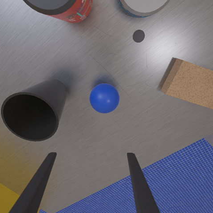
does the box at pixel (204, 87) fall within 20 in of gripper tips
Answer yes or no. Yes.
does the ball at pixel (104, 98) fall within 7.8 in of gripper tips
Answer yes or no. Yes.
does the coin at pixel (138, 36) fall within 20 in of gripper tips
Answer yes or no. Yes.
